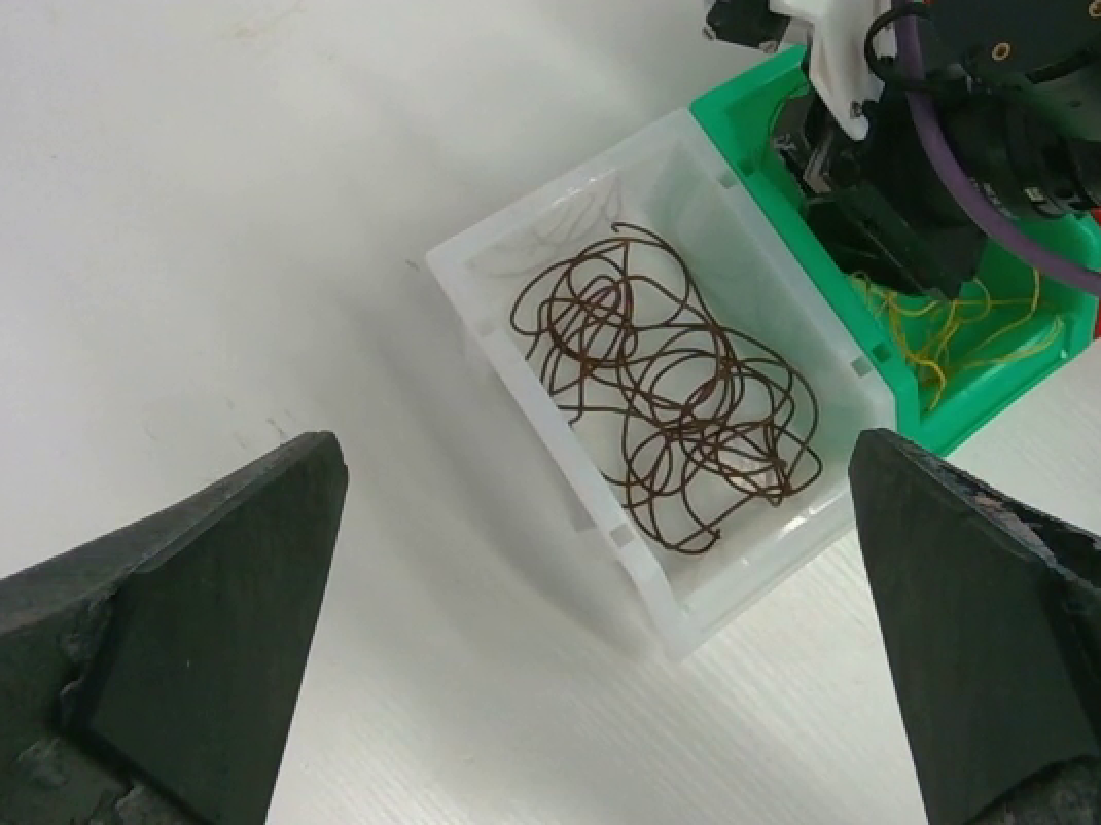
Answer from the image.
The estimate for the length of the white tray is 182 millimetres.
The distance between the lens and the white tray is 383 millimetres.
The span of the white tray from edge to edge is 119 millimetres.
